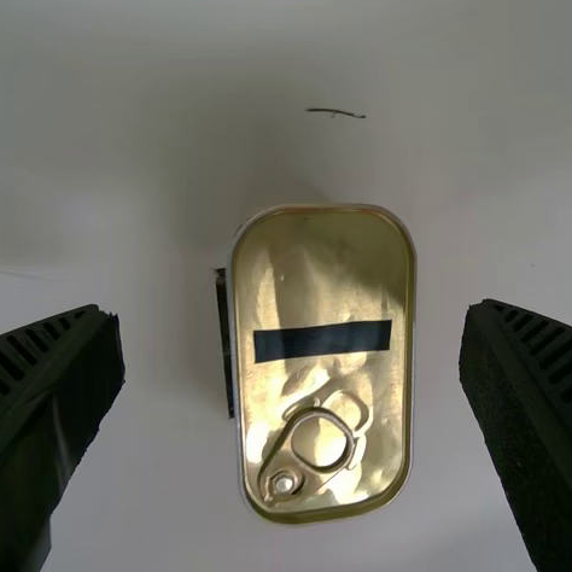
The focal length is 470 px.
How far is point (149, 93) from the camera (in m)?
0.161
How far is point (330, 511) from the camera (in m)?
0.150
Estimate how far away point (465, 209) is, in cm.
19.7
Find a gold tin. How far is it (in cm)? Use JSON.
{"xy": [324, 282], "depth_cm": 13.8}
